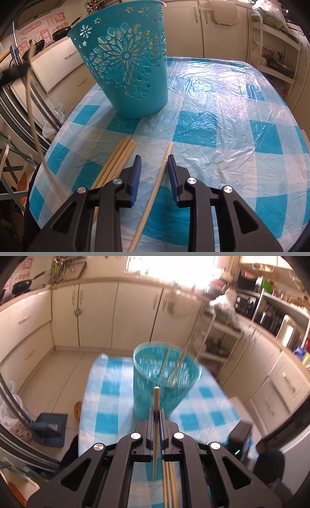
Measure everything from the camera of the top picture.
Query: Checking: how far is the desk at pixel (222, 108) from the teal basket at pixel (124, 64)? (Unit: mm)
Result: 151 mm
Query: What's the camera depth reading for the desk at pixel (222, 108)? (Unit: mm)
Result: 161 mm
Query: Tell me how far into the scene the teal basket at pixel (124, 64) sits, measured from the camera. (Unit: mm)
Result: 111 mm
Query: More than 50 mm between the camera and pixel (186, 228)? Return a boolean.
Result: true
